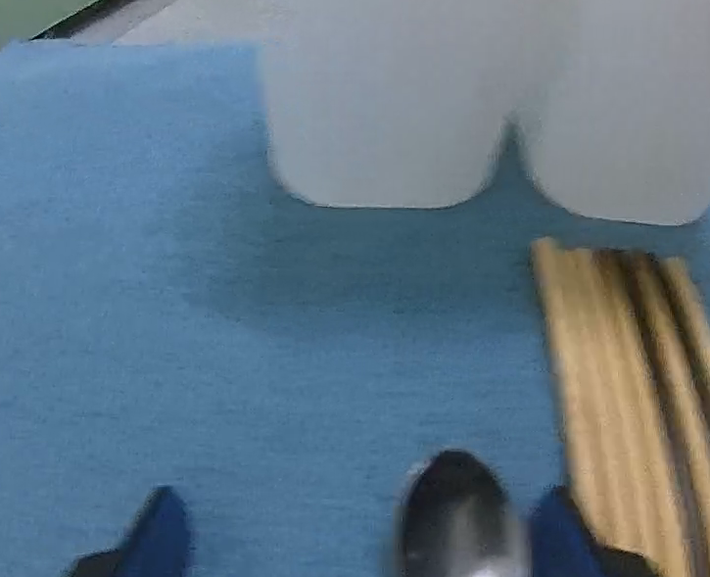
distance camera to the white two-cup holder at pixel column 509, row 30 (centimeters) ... 12.3
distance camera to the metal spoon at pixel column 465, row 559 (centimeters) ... 10.0
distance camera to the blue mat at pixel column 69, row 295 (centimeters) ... 16.1
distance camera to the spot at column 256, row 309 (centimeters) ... 15.8
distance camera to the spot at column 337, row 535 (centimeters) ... 12.1
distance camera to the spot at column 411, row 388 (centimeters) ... 14.3
